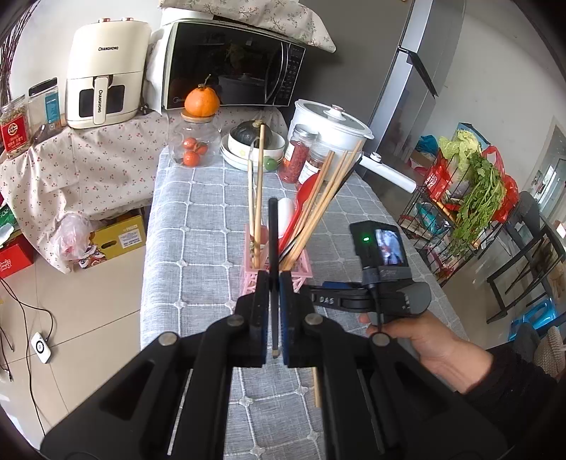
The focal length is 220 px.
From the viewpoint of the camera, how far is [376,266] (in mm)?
202

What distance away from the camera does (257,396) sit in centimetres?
19.8

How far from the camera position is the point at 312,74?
2.495 ft

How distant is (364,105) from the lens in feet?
2.187

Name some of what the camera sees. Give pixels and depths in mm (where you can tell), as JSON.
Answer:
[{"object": "black chopstick", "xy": [272, 247]}, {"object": "table", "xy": [198, 219], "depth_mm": 382}]

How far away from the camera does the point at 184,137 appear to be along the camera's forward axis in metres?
0.444

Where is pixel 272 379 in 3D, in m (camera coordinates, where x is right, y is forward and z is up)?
(-0.002, 0.219, -0.194)

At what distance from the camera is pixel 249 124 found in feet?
1.666

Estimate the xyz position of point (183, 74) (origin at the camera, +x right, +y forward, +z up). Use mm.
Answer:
(-222, 413, 366)

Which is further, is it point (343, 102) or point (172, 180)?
point (343, 102)

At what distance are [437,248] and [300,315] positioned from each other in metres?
0.672

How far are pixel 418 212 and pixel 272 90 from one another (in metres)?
0.634

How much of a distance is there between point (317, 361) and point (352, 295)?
0.156 meters

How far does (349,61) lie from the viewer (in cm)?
62.7

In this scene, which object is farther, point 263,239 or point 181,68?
point 181,68

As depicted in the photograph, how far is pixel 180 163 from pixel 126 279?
0.396 m

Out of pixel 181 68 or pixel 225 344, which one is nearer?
pixel 225 344

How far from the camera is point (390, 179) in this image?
0.572 meters
